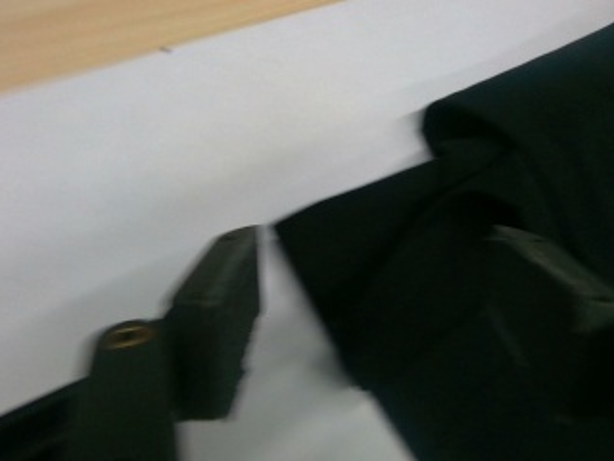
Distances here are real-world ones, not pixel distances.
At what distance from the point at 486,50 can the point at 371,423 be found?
0.22 meters

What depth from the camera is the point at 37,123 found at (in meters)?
0.19

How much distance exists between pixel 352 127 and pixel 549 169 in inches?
3.73

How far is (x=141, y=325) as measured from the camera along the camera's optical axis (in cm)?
6.9

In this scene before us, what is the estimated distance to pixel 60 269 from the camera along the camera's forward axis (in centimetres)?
16.1

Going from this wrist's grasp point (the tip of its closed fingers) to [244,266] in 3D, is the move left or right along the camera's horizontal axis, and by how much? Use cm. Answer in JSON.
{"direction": "left", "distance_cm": 3.1}

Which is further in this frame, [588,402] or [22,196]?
[22,196]

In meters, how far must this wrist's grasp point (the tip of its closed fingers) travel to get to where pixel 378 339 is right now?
0.06

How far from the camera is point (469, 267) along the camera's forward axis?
17.2 centimetres

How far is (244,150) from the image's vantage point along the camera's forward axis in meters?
0.19

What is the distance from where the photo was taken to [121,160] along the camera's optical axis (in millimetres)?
184

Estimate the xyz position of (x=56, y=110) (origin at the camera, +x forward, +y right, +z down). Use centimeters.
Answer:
(19.2, -11.0, -5.3)

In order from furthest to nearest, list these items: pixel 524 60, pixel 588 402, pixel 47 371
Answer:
pixel 524 60 → pixel 47 371 → pixel 588 402

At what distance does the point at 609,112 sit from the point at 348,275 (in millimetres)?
163

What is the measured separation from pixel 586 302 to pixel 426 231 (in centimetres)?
11.1

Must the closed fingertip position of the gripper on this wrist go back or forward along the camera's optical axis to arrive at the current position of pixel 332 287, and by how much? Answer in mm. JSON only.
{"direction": "forward", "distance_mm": 54}

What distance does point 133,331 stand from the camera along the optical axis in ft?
0.22

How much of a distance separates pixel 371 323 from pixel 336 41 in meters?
0.16

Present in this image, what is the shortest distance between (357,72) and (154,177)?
12.0 centimetres

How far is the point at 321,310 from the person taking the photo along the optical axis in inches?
6.40

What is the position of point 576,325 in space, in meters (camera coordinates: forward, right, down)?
(0.064, 0.044, 0.016)

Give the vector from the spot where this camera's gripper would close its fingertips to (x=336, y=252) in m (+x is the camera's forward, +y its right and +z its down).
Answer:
(0.059, -0.006, 0.002)

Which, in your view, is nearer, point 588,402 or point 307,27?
point 588,402

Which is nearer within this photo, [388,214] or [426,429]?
[426,429]

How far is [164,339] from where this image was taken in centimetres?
6.7

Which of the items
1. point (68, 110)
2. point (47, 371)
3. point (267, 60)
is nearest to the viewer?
point (47, 371)

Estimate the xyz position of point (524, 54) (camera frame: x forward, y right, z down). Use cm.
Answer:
(25.1, 13.7, -11.1)
